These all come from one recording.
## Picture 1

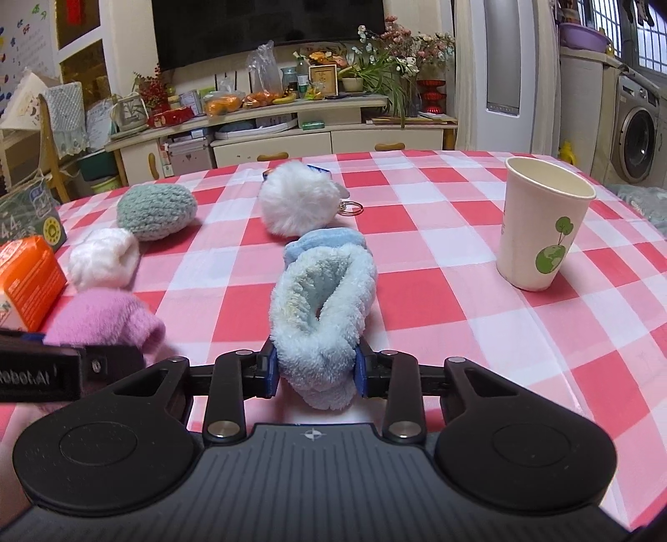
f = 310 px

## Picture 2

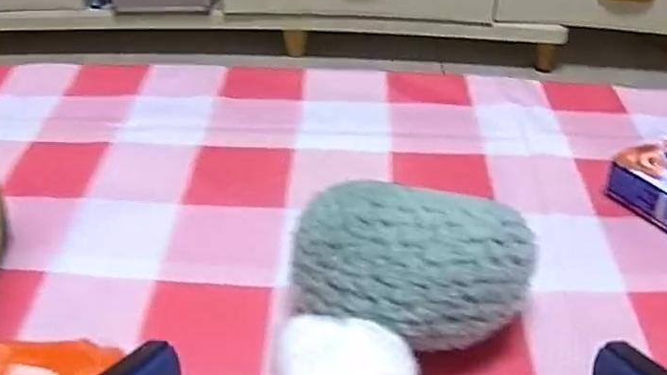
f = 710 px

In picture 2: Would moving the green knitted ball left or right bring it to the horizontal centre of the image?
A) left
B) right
A)
